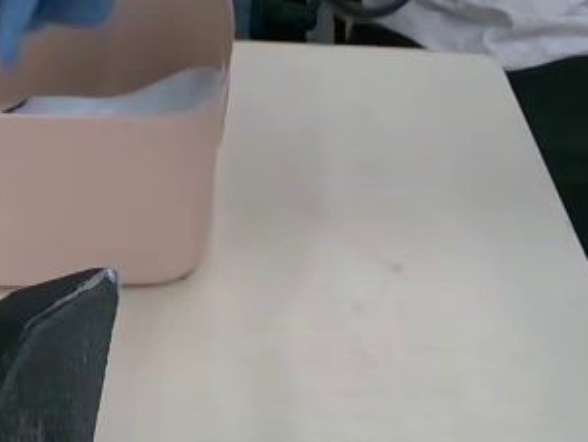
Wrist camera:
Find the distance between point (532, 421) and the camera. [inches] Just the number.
12.2
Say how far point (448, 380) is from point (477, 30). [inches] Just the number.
31.2
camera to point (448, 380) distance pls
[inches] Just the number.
12.9
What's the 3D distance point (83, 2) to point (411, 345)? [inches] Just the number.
7.8
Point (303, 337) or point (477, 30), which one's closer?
point (303, 337)
